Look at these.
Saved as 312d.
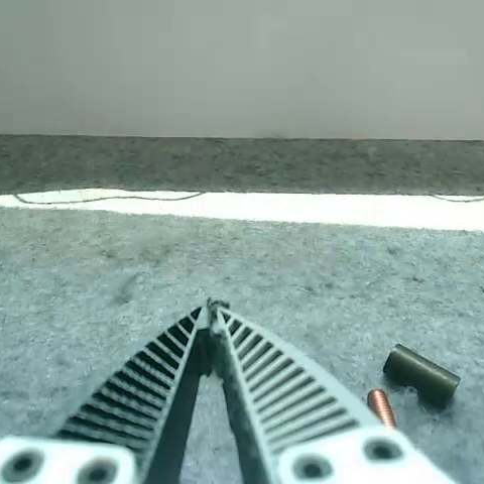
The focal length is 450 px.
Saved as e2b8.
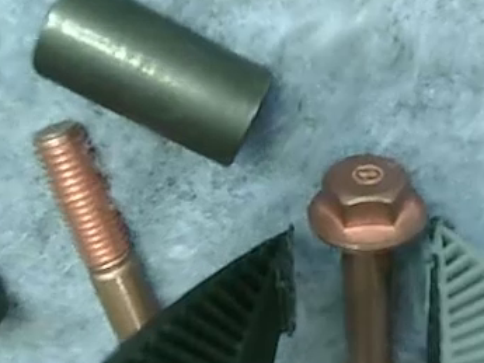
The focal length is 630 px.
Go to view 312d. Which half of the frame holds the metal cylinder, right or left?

right

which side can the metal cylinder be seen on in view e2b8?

left

